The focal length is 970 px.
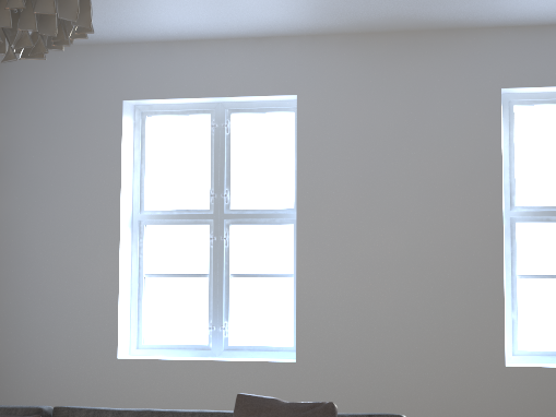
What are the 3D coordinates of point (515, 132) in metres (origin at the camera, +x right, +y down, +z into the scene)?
(1.53, -0.49, 6.15)

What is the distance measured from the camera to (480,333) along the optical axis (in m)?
5.90

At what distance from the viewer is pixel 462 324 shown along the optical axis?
5.93 metres

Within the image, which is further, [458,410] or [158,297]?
[158,297]

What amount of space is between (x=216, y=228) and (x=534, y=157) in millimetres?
2156

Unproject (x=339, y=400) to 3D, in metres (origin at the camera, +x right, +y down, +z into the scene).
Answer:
(0.39, 1.20, 6.10)

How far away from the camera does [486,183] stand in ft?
19.5

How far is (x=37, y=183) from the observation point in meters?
6.70

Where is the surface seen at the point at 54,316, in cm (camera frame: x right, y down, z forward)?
(-149, 71, 662)

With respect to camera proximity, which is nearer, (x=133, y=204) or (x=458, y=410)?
(x=458, y=410)

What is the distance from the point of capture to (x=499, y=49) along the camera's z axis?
5.95 m

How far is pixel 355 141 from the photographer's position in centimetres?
616

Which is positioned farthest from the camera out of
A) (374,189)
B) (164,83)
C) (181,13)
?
(164,83)

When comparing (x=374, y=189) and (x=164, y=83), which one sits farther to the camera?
(x=164, y=83)

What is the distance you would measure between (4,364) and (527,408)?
3.44 m

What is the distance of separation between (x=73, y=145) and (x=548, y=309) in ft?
10.9

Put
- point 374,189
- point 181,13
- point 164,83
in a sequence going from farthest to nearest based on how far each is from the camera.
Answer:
point 164,83 > point 374,189 > point 181,13

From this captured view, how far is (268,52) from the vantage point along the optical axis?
6332mm

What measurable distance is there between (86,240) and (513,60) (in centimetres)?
304

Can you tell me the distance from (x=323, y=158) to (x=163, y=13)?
1.36 m

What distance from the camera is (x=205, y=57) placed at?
21.1 feet

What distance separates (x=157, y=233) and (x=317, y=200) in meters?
1.22

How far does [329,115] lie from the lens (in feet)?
20.4
